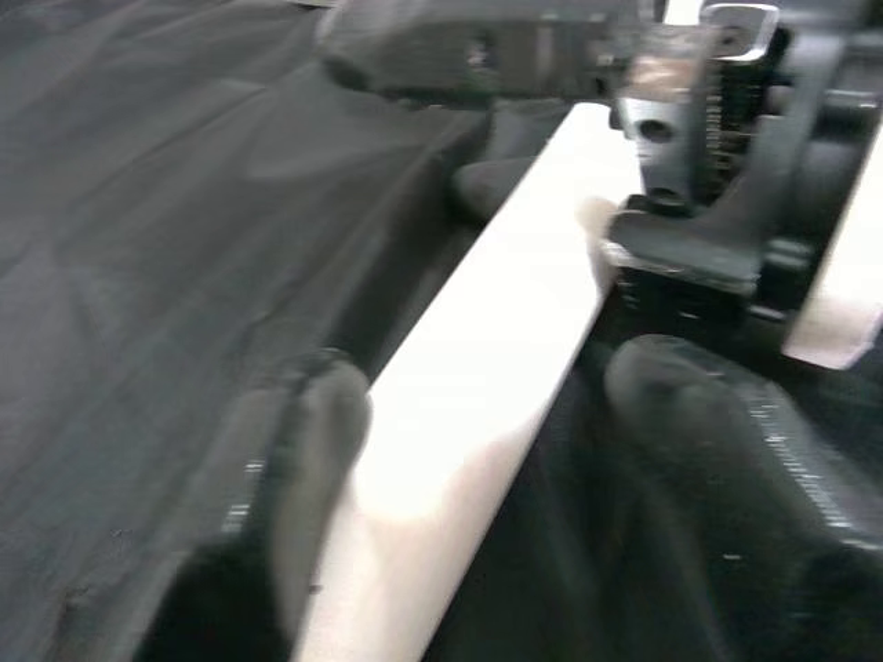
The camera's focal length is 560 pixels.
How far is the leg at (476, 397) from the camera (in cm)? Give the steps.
Real span ≈ 3.6 cm
Endpoints: (393, 355), (538, 429)
Span in the image = √((538 − 393)² + (429 − 355)²) = 163 px
Depth = focal length × real span / span in the image = 560 × 3.6 / 163 = 12.4 cm
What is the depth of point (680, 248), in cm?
10.7
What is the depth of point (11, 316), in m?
0.199
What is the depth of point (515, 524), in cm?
11.9
